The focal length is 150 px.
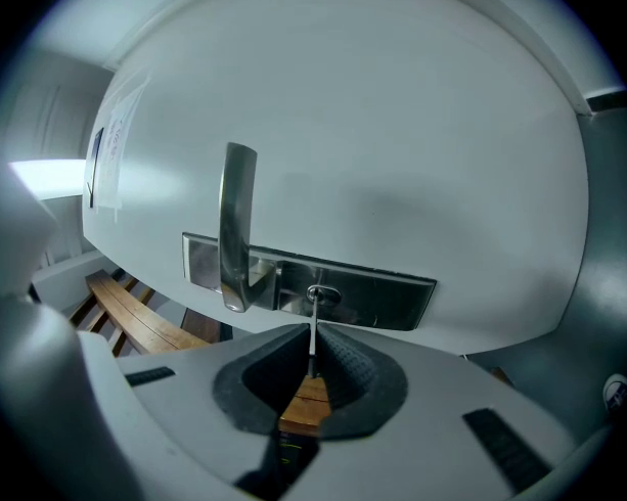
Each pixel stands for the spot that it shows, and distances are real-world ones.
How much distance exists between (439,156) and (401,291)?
0.525 feet

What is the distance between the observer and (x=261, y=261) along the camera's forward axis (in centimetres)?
16.6

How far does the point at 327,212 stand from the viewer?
0.158 m

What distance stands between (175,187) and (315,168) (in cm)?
20.3

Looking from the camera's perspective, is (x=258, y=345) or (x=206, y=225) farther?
(x=206, y=225)

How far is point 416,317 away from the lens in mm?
170

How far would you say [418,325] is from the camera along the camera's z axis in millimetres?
178

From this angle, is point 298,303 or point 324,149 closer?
point 324,149

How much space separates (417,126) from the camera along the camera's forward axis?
0.122 metres

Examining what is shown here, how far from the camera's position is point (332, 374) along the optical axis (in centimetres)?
8.0

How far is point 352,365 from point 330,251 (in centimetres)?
11.6

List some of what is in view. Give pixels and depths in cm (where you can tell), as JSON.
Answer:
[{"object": "steel plate", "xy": [384, 300], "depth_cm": 16.7}, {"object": "lever handle", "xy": [234, 225], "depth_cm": 9.8}, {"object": "round lock cylinder", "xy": [321, 293], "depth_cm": 17.2}, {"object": "thin metal key", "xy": [311, 332]}]

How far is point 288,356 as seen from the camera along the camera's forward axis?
7.6 centimetres

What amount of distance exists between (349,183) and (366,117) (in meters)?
0.077

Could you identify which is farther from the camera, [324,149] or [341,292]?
[341,292]

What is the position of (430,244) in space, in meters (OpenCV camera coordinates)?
(0.133, -0.006, 0.152)

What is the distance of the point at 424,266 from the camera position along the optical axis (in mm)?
158

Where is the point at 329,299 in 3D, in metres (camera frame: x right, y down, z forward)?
(0.019, 0.056, 0.173)
